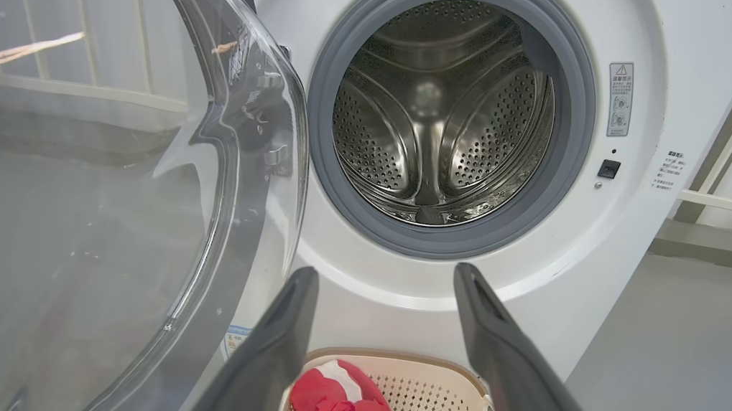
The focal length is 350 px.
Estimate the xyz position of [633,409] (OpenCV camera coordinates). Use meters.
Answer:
(0.488, 0.373, 0.598)

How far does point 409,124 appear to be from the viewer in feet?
2.176

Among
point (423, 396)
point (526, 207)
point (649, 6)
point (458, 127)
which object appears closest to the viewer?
point (649, 6)

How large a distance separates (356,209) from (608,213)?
304mm

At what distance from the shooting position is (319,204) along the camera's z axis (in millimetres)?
429

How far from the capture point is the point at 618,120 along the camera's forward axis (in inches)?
14.40

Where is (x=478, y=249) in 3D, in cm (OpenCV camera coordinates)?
(14.5, 5.8, 45.5)

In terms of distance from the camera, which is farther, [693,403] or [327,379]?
[693,403]

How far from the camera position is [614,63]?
0.341 metres

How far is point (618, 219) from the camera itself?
0.400 m

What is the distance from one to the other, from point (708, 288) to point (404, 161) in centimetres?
104.8

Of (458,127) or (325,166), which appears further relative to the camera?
(458,127)

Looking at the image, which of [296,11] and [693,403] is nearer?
[296,11]

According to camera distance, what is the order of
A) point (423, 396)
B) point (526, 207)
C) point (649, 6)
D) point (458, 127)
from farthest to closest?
point (458, 127)
point (423, 396)
point (526, 207)
point (649, 6)

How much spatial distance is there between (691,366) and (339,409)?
2.630 ft

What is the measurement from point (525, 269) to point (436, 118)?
34.0cm

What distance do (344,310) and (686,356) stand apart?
80.4 centimetres

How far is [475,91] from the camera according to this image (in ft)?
2.155

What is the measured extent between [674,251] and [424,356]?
1127mm

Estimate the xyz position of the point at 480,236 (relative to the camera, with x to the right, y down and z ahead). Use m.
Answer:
(0.146, 0.040, 0.447)

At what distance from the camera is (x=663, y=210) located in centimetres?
39.0

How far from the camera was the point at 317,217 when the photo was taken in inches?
17.28

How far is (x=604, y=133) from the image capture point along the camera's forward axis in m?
0.374
